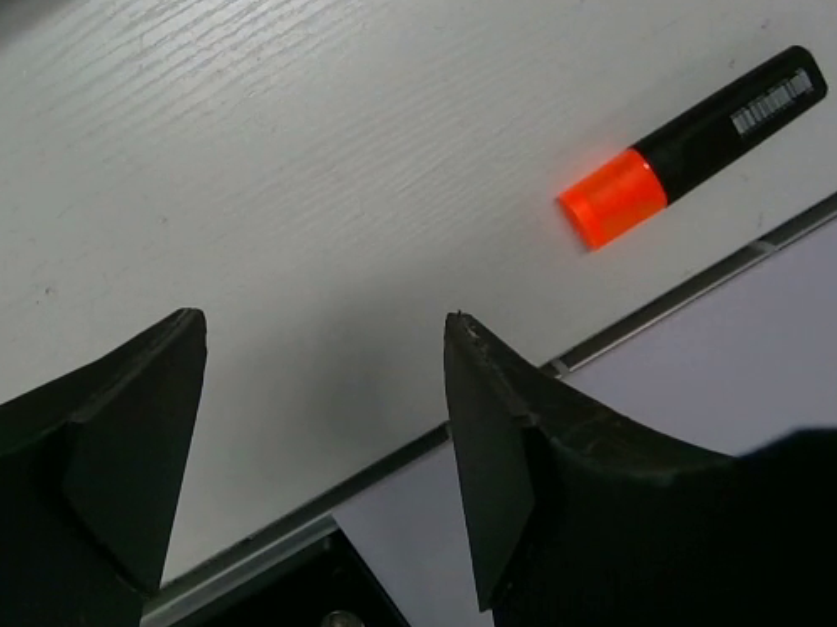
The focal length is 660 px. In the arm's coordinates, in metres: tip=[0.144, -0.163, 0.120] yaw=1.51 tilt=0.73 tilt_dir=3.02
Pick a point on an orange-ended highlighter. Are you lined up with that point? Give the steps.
Orange-ended highlighter: pixel (730, 123)
Where the gripper would land, going straight down: (318, 248)
Offset right in the picture ≈ 0.152 m
Offset up in the picture ≈ 0.048 m
Picture right, in the arm's axes = (cos(yaw), sin(yaw)) = (cos(1.51), sin(1.51)) = (0.061, 0.998)
Picture up, in the arm's axes = (-sin(yaw), cos(yaw)) = (-0.998, 0.061)
Move = offset right × picture right + offset up × picture up = 0.152 × (0.061, 0.998) + 0.048 × (-0.998, 0.061) = (-0.039, 0.155) m
New position = tip + move = (0.144, -0.163) + (-0.039, 0.155) = (0.105, -0.008) m
Length of the move = √((-0.039)² + 0.155²) = 0.160 m
Lined up (within 0.02 m)? 0.160 ≥ 0.02, so no
